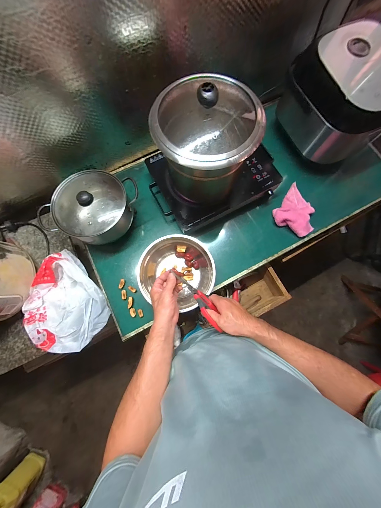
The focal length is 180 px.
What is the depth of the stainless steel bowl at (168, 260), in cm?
57.7
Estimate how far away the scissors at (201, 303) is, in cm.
46.5
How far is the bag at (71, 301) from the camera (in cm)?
58.0
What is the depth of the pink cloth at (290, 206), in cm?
64.8
